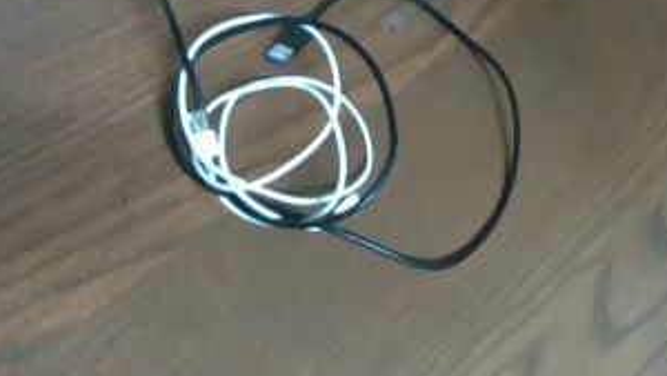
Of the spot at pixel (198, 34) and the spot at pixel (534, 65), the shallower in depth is the spot at pixel (198, 34).
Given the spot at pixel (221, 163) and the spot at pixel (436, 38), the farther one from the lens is the spot at pixel (436, 38).
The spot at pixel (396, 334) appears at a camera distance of 0.42m.
